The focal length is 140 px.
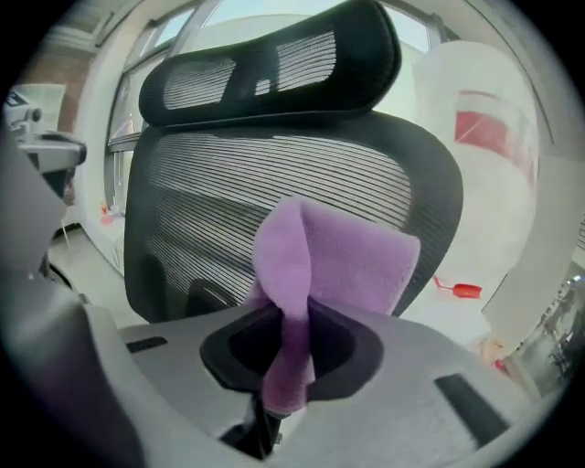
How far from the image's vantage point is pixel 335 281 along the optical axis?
0.101 m

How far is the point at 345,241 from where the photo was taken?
0.339ft

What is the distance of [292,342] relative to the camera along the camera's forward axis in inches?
3.61

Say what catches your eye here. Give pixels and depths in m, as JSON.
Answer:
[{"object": "purple cloth", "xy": [338, 256], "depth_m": 0.103}]

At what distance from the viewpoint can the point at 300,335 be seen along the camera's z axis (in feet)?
0.298

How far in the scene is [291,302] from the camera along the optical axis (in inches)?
3.67

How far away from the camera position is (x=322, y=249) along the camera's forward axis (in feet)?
0.348

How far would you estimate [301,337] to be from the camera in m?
0.091

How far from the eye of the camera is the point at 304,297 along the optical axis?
9.4 cm
